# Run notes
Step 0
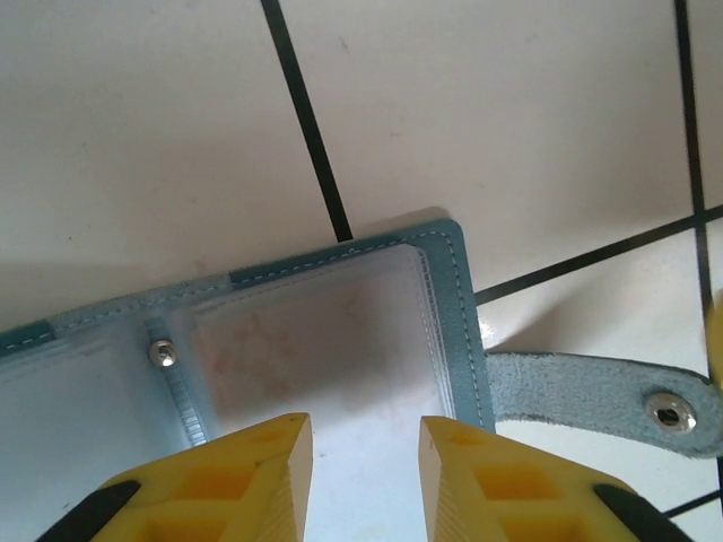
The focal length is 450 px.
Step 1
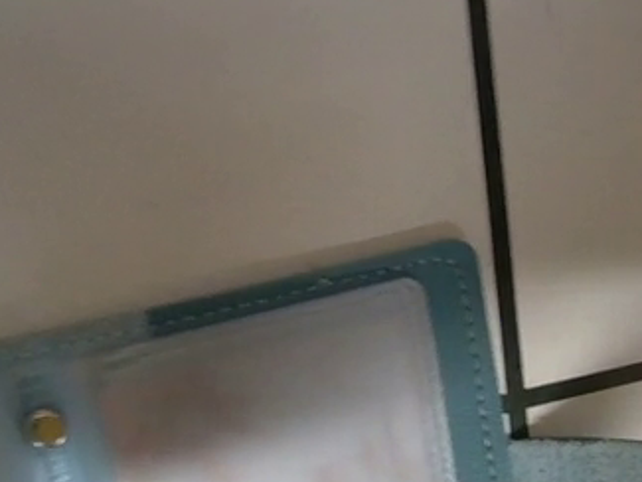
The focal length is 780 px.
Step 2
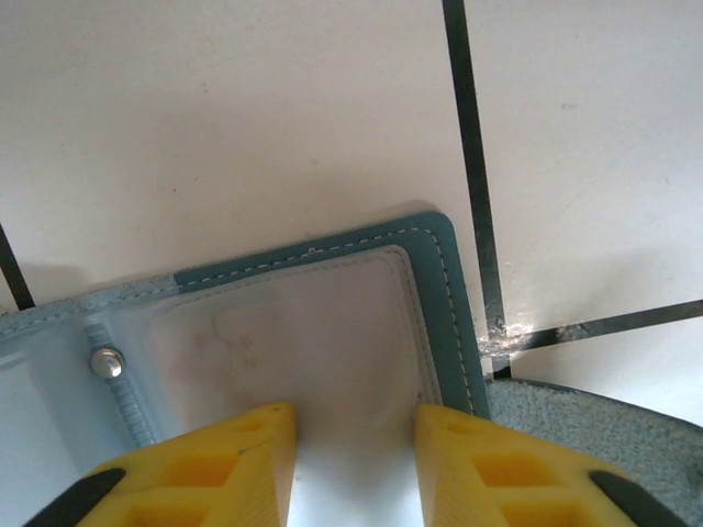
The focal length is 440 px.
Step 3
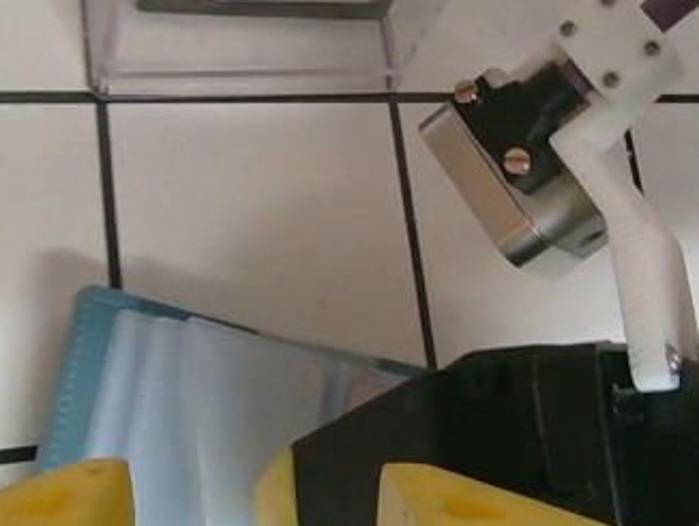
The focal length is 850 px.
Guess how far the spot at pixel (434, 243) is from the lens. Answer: About 11.4 inches
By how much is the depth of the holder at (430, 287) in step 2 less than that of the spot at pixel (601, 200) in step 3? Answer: 3.1 inches
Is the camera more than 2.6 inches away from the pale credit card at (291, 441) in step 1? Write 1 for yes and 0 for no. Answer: 1
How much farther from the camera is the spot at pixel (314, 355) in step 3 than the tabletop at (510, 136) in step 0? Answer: 5.8 inches
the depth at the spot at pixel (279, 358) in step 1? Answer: About 5.4 inches
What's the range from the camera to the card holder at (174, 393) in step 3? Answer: About 9.4 inches
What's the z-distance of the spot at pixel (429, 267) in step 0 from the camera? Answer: About 4.5 inches
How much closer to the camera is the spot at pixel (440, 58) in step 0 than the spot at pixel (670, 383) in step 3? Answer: 2.2 inches
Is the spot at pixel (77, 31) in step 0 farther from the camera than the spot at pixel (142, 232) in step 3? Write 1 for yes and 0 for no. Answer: 0
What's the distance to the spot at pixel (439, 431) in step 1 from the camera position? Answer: About 5.7 inches
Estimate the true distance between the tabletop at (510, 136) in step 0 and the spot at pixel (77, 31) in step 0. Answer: About 4.0 inches
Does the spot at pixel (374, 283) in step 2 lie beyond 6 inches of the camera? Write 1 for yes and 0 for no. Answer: 0
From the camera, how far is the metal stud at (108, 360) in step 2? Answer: About 3.8 inches
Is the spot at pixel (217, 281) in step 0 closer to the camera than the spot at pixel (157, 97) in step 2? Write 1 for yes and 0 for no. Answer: 0
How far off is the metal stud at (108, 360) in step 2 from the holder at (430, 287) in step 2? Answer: About 2.9 inches
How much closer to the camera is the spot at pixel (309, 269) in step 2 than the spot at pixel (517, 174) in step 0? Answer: 0.9 inches
